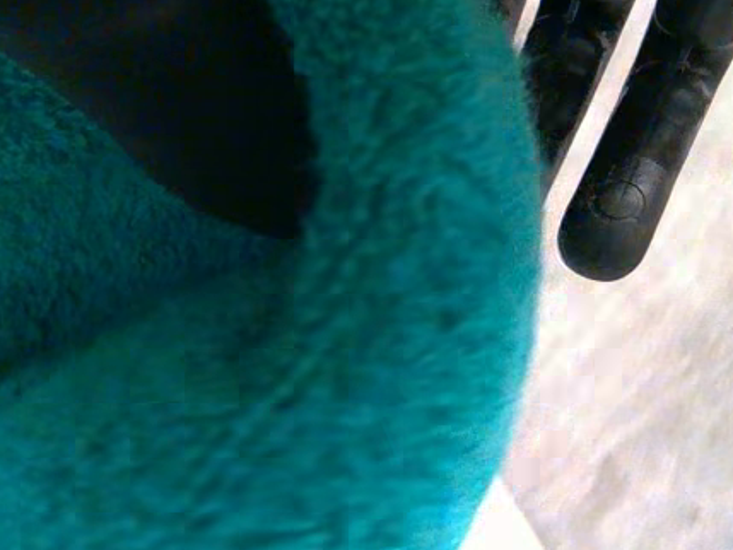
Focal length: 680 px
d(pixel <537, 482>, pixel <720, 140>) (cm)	40.2
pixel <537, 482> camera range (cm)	71.0
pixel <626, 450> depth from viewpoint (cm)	66.0
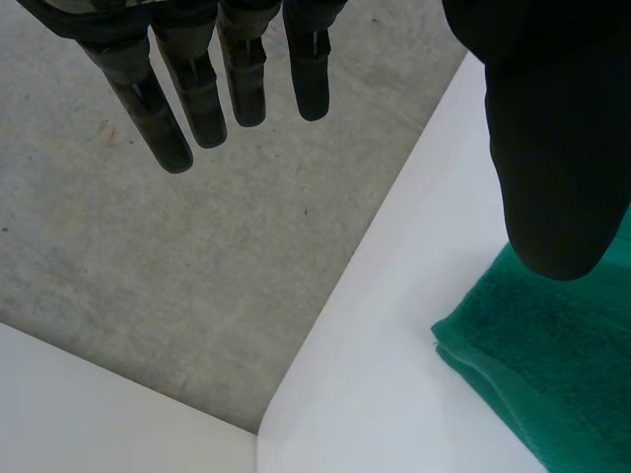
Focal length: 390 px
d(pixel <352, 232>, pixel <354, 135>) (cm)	15.2
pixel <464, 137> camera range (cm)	48.4
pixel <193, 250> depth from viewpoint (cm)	59.1
